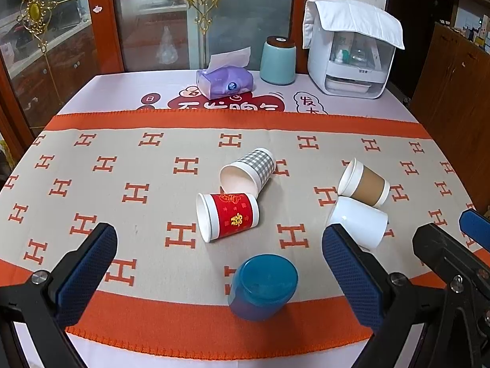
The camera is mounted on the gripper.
Shove the white cup @ column 364, row 223 away from the red paper cup @ column 223, row 214: does it go left or right in this picture?
[A] left
[B] right
[B]
Scanning the photo from top to bottom, do you reach the blue plastic cup @ column 265, row 282 before the white cup @ column 364, row 223?
[A] no
[B] yes
[A]
Imagine showing someone this image flipped left-to-right; which object would they see farther right, the blue plastic cup @ column 265, row 282 or the white cup @ column 364, row 223?
[A] the white cup
[B] the blue plastic cup
[B]
Leaving out the nearer of the red paper cup @ column 223, row 214 and the blue plastic cup @ column 265, row 282 to the camera, is the blue plastic cup @ column 265, row 282 the one left?
[A] no
[B] yes
[A]
